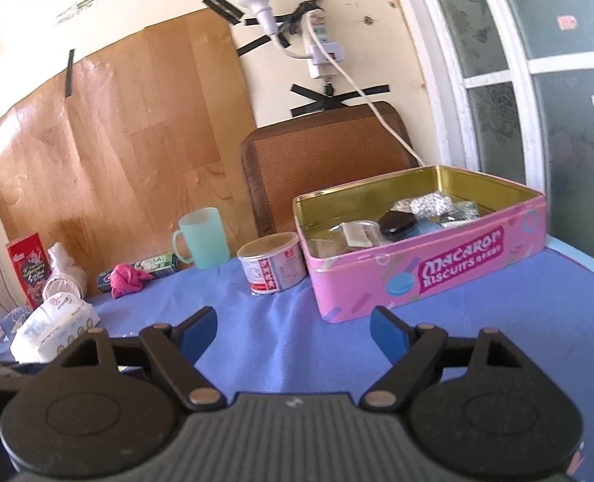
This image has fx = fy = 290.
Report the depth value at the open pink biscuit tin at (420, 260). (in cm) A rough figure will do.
It's roughly 25 cm from the lens.
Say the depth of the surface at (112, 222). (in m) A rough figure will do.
0.56 m, roughly.
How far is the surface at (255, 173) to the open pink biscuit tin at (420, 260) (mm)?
Roughly 382 mm in a straight line.
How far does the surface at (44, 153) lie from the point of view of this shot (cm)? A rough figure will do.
That's 48 cm.
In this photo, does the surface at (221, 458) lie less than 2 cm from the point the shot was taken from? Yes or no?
No.
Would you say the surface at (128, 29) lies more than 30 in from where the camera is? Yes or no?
No.
